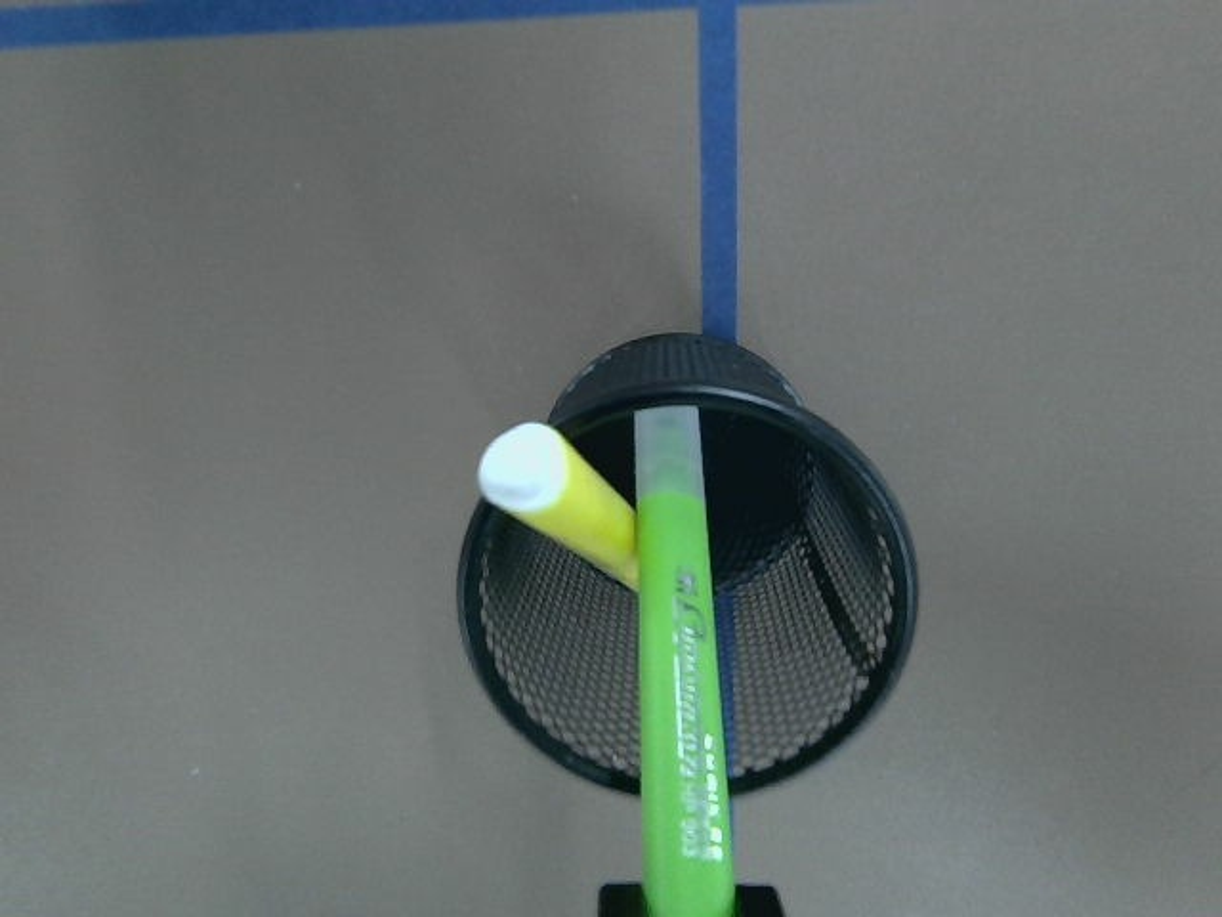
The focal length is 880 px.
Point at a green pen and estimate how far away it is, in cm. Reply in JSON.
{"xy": [684, 793], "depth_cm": 14.5}
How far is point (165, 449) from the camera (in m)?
0.274
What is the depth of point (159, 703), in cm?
29.9
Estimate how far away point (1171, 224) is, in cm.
24.0
